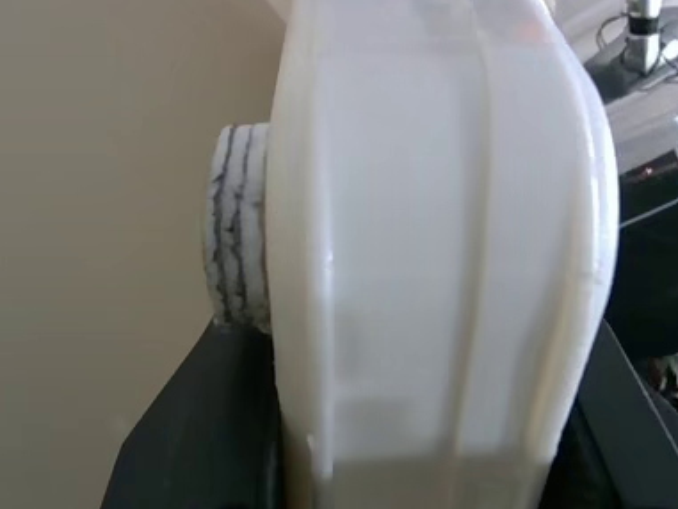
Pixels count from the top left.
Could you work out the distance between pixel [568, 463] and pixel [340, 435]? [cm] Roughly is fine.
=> 2 centimeters.
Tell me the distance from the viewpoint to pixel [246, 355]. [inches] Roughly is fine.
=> 3 inches.
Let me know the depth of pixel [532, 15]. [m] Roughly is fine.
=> 0.07 meters.
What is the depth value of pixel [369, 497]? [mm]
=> 65 millimeters.
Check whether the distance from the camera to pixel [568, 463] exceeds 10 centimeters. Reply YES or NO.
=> NO.
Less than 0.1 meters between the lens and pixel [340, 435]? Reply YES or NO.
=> YES.
